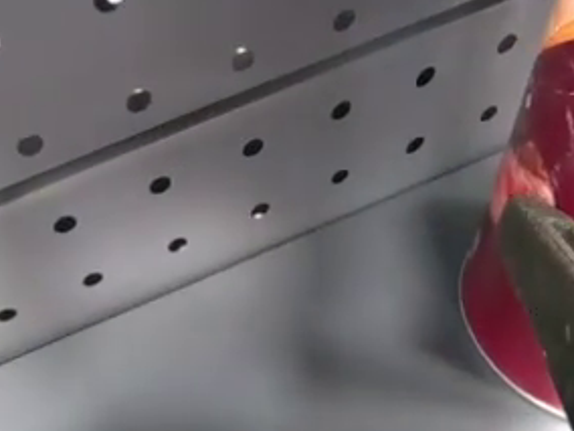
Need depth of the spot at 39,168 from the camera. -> 150 millimeters.
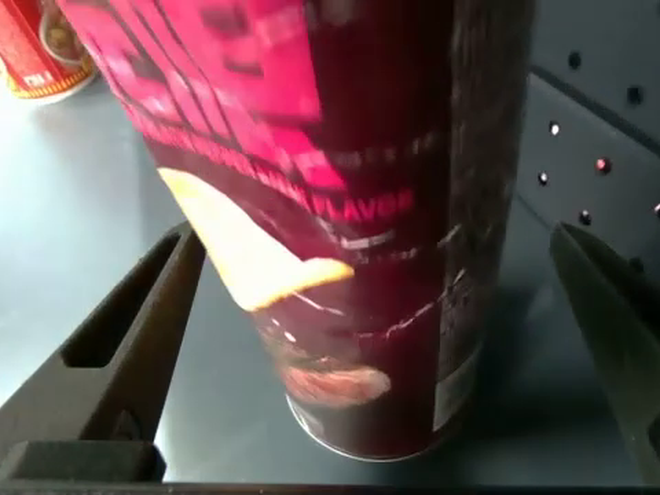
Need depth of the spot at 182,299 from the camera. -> 103 millimeters.
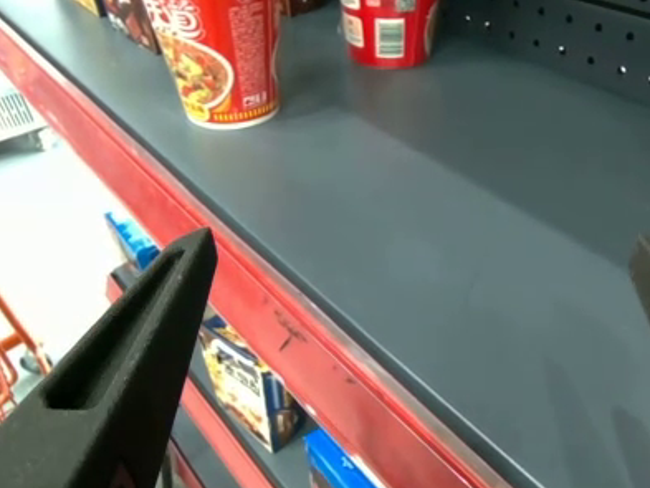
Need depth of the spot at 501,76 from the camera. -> 427 millimeters.
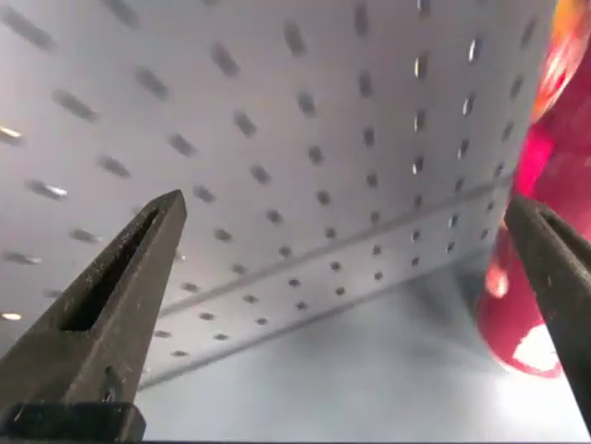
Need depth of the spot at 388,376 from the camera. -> 230 millimeters.
